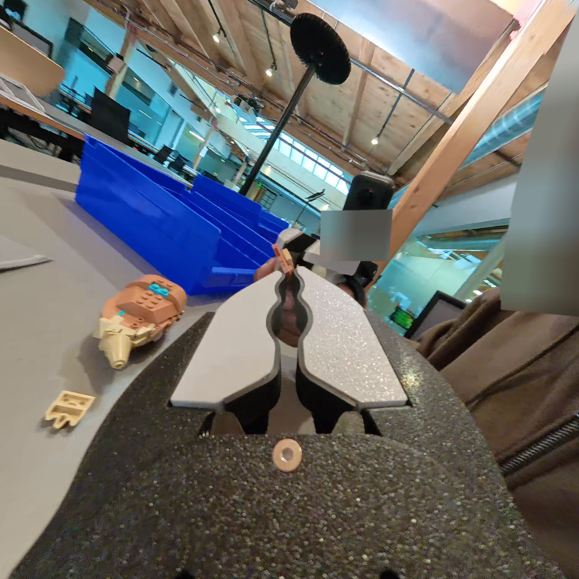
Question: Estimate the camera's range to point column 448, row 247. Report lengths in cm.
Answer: About 451.2 cm from the camera.

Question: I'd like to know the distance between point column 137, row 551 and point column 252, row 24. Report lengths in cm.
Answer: Looks like 586.5 cm.

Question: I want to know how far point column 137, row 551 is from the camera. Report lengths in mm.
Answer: 38 mm.

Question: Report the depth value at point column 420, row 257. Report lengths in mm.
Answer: I'd say 4637 mm.

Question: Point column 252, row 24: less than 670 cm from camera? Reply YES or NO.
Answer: YES

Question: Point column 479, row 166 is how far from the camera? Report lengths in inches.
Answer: It's roughly 142.5 in from the lens.

